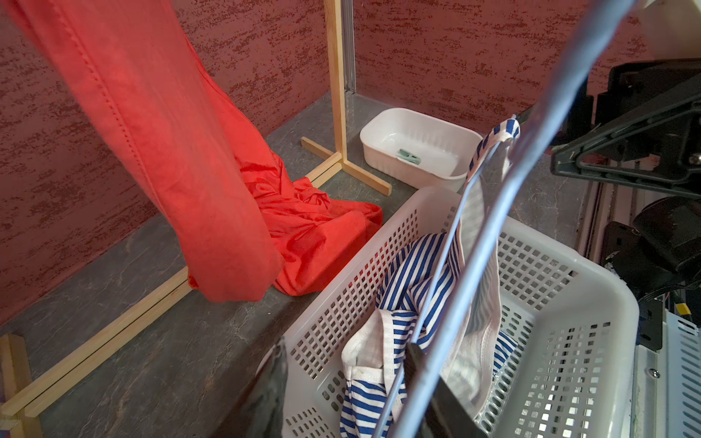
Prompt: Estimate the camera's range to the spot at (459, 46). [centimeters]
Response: The camera is separated from the spot at (459, 46) by 60.4 cm.

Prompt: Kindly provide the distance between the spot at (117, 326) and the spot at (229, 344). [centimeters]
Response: The distance of the spot at (117, 326) from the spot at (229, 344) is about 15.1 cm.

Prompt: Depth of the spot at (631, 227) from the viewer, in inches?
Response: The spot at (631, 227) appears at a camera distance of 16.7 in.

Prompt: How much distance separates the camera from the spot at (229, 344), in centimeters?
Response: Relative to the camera, the spot at (229, 344) sits at a depth of 35.9 cm.

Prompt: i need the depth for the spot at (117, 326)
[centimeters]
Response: In this image, the depth of the spot at (117, 326) is roughly 34.0 cm.

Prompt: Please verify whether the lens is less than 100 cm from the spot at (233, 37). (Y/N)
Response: Y

